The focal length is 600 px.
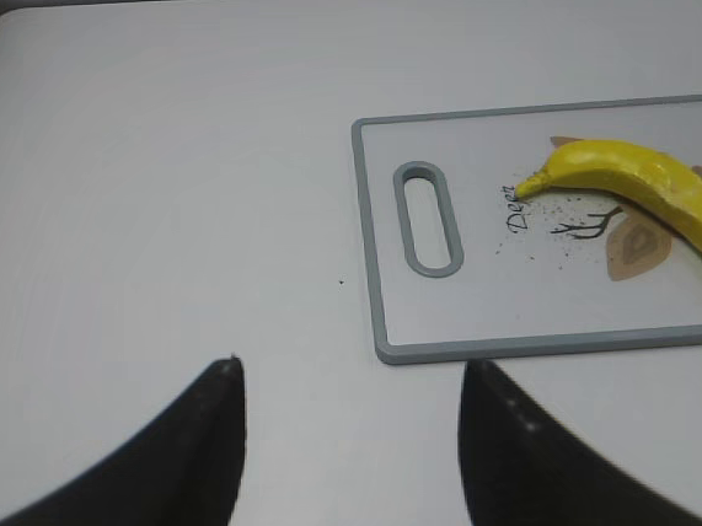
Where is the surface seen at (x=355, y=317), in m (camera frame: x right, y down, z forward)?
(0.003, 0.036, 0.393)

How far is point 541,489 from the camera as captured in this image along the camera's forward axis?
0.079m

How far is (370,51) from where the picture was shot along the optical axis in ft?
1.860

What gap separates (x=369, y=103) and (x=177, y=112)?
0.546 feet

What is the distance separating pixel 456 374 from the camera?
1.213 feet

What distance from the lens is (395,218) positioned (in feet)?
1.428

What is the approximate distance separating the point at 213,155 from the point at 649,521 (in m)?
0.456

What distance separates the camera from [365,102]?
0.522 meters

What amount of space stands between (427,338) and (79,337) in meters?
0.222

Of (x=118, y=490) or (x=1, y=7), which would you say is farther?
(x=1, y=7)

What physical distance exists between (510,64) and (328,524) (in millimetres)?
421

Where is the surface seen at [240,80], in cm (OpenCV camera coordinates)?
(-10.1, -16.6, 54.5)

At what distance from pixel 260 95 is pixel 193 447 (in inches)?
18.97

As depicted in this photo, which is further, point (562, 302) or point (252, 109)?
point (252, 109)

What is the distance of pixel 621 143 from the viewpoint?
0.432m

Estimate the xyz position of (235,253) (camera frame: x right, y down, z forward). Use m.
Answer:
(-0.082, -0.007, 0.426)

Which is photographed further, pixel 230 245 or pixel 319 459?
pixel 230 245

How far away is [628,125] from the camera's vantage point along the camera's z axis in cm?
48.7

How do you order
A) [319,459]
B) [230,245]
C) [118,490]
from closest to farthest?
[118,490], [319,459], [230,245]

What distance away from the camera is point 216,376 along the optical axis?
107 millimetres

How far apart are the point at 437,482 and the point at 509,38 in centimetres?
42.3

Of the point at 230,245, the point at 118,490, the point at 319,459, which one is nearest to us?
the point at 118,490

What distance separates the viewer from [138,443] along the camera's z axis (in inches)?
3.37
